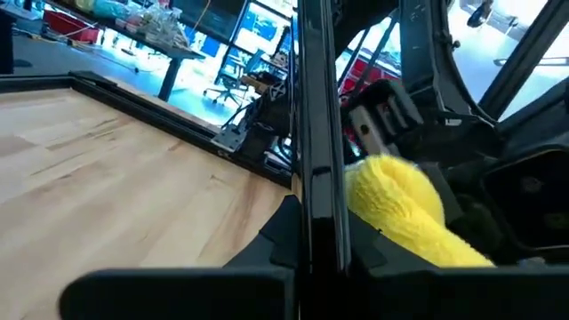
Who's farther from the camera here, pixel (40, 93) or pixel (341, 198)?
pixel (40, 93)

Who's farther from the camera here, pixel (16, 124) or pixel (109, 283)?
pixel (16, 124)

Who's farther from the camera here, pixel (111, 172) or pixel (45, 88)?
pixel (45, 88)

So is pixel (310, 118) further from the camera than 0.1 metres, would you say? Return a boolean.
false

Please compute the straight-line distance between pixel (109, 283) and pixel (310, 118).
0.06 metres

